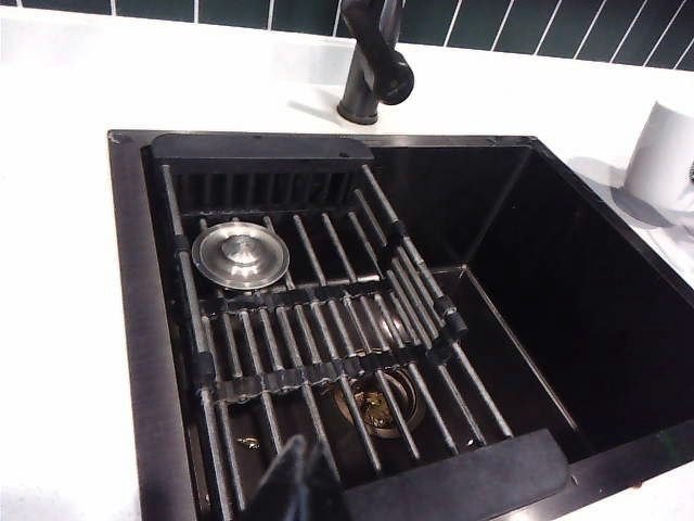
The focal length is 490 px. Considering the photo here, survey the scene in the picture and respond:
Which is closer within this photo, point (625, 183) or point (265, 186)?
point (265, 186)

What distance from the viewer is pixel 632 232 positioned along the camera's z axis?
52.4cm

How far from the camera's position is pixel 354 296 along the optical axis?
0.460 meters

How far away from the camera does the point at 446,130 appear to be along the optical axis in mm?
606

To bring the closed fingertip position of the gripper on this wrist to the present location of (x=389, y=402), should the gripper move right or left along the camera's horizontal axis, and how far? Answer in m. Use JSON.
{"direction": "right", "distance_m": 0.036}

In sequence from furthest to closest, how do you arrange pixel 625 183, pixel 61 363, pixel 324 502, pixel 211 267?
pixel 625 183 > pixel 211 267 > pixel 61 363 > pixel 324 502

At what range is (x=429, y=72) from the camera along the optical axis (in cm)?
64.2

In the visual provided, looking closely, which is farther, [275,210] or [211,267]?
[275,210]

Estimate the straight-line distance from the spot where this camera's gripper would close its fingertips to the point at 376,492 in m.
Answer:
0.188

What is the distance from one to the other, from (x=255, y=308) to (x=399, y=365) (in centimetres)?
13.2

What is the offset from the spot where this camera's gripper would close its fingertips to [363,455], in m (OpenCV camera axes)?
(0.017, 0.158, 0.406)

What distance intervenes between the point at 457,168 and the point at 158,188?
34.3 cm

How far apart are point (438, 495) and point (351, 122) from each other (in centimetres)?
41.2

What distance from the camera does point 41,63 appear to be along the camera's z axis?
1.564ft

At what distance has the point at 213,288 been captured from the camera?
1.398 feet

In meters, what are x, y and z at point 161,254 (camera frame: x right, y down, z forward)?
(-0.151, -0.006, 0.383)

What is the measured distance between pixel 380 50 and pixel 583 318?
368 mm

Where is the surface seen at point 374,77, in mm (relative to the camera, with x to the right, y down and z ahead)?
(18, -176, 471)

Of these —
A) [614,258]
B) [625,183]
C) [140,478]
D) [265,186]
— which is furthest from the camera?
[625,183]

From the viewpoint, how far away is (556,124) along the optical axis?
27.30 inches

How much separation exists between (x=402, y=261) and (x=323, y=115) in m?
0.212

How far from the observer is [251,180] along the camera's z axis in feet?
1.560

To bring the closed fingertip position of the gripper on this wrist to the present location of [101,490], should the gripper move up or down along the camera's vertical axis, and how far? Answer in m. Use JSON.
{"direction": "down", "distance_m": 0.073}

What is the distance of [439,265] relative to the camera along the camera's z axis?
28.27 inches

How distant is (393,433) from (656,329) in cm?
28.5

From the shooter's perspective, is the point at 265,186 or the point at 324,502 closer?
the point at 324,502

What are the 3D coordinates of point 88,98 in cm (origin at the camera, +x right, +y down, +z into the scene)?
(-25.4, -15.5, 46.9)
